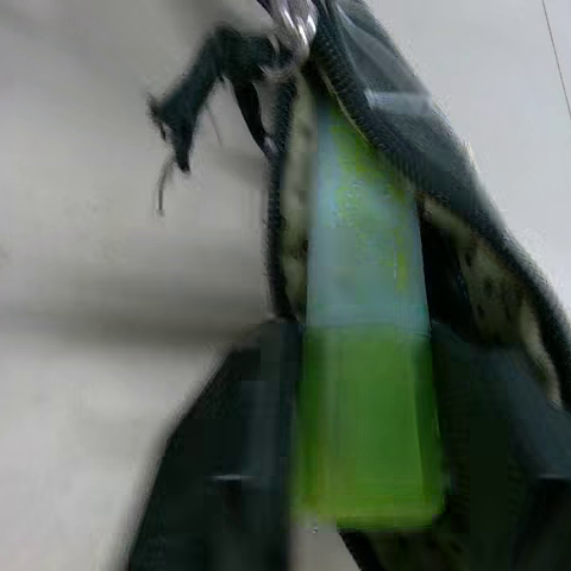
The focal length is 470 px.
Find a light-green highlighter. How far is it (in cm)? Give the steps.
Pixel: (365, 358)
Opposite edges: (368, 528), (376, 156)
Apparent size = √((376 − 368)² + (528 − 156)²) = 372 px
Actual size ≈ 7.5 cm
Distance from the camera = focal length × actual size / apparent size = 470 × 7.5 / 372 = 9.5 cm
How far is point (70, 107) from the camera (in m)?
0.146
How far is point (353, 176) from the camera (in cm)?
10.3
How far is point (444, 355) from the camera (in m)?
0.087
